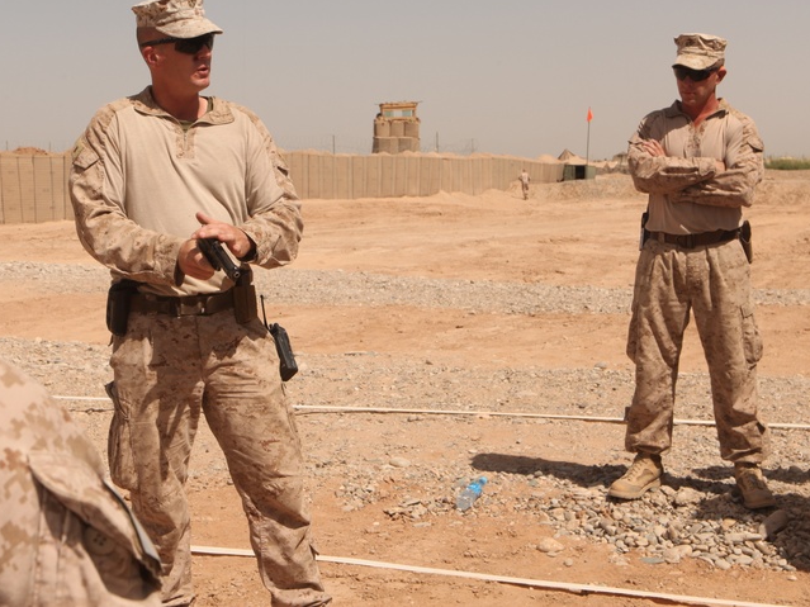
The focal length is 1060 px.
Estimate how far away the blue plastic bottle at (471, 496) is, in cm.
540.2
